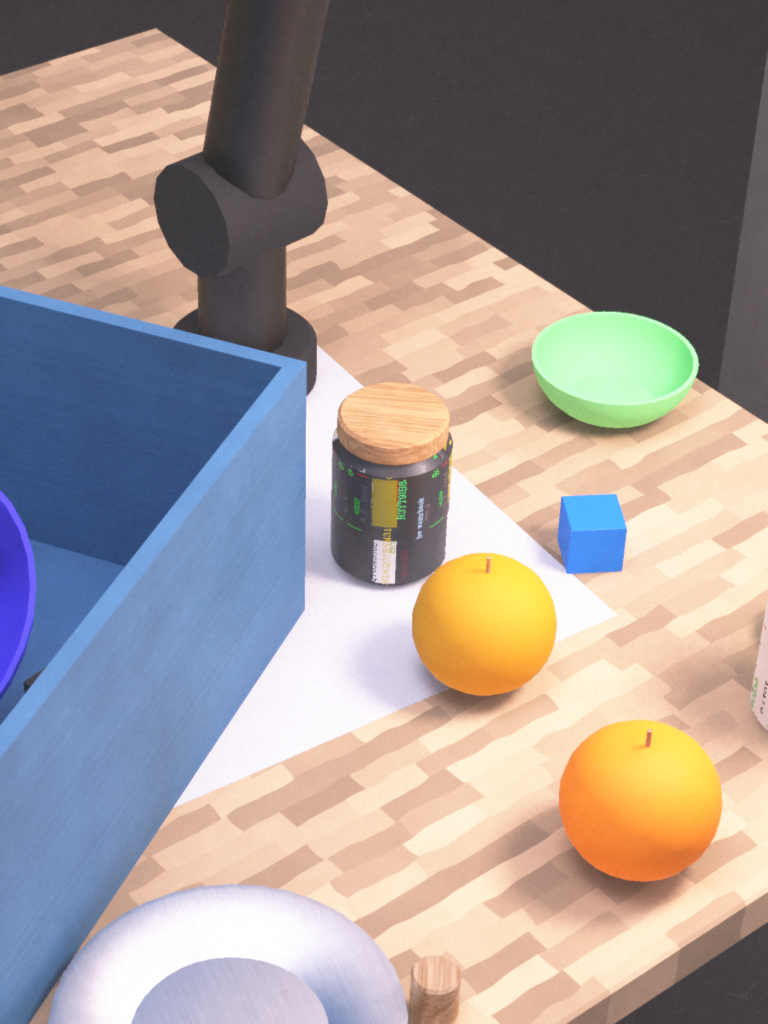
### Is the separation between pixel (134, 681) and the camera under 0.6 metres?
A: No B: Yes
A

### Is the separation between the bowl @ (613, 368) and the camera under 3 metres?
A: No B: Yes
B

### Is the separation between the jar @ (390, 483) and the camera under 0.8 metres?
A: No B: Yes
A

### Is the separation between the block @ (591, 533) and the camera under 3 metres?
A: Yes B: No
A

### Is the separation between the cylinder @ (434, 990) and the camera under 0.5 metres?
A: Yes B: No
B

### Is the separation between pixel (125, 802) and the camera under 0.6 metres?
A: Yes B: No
B

